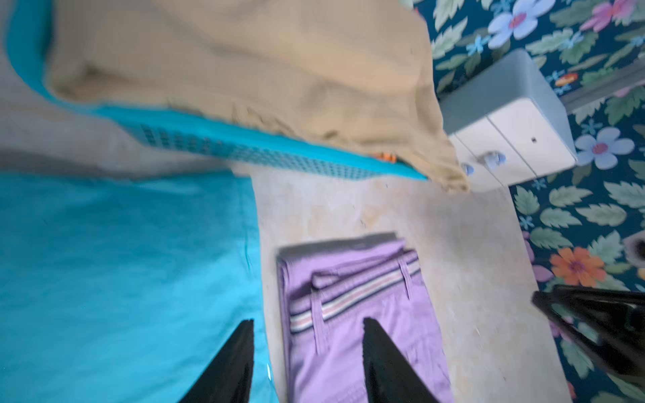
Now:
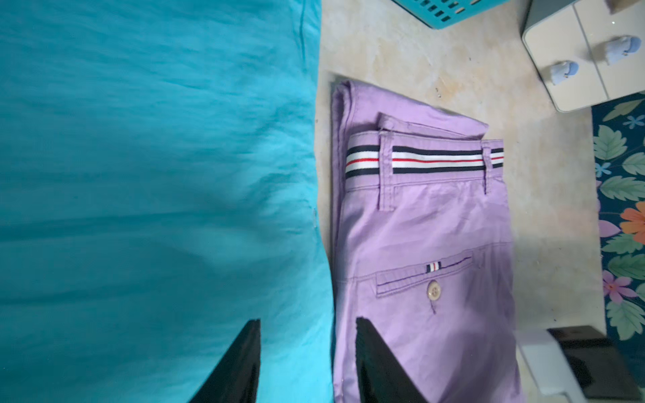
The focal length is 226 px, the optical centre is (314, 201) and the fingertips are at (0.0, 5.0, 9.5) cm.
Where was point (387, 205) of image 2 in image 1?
[322, 348]
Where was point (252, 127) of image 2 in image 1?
[217, 329]
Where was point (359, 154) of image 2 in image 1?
[297, 317]
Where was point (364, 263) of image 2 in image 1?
[311, 400]
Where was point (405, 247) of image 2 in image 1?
[343, 373]
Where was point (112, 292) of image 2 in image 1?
out of view
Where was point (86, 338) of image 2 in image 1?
out of view
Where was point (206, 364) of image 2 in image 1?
out of view
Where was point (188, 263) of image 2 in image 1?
out of view
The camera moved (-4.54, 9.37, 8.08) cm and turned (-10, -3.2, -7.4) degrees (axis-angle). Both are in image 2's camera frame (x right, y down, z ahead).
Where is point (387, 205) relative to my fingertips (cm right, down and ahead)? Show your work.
In image 1: (322, 348)
Lens distortion: small, but non-square pixels can throw off triangulation
Depth ≈ 16.8 cm
Right of the camera = (x - centre x) * depth / focal length = (387 - 314) * 16.8 / 226 = 5.4 cm
Down from the camera = (y - centre y) * depth / focal length = (205 - 201) * 16.8 / 226 = 0.3 cm
From the fingertips = (right, down, depth) - fingertips = (5.4, 0.3, 16.8) - (0.0, 5.0, 9.5) = (5.4, -4.7, 7.3) cm
Between the fingers? no
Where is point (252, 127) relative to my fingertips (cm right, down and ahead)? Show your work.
In image 1: (217, 329)
Lens distortion: small, but non-square pixels can throw off triangulation
Depth ≈ 12.2 cm
Right of the camera ≈ -3.4 cm
Down from the camera ≈ -3.8 cm
From the fingertips = (right, down, depth) - fingertips = (-3.4, -3.8, 12.2) - (0.0, 5.0, 9.5) = (-3.4, -8.8, 2.7) cm
Between the fingers? no
